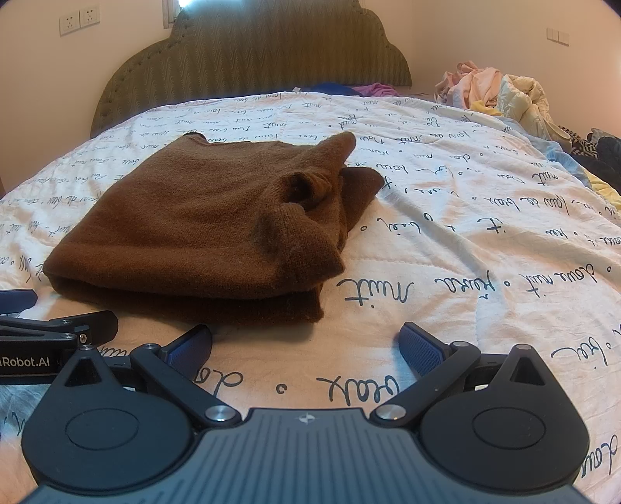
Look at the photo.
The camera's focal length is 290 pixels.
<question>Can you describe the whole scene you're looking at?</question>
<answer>I'm looking across a bed with a white sheet covered in dark script, and a folded brown cloth lies on it just beyond my gripper. A padded headboard stands against the wall at the back, with a heap of assorted fabrics to the right. Wall sockets and switches can be seen on the plain walls.</answer>
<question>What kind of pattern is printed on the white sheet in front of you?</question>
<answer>Dark cursive-style lettering</answer>
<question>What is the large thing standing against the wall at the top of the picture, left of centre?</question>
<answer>It is the padded headboard of a bed.</answer>
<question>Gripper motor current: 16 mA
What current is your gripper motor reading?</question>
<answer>16 mA</answer>
<question>how far is the green padded headboard located at x=252, y=58 from the point at x=252, y=281 in real life
Measure in millimetres. Roughly is fine. Answer in JSON.</question>
<answer>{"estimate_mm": 1368}</answer>
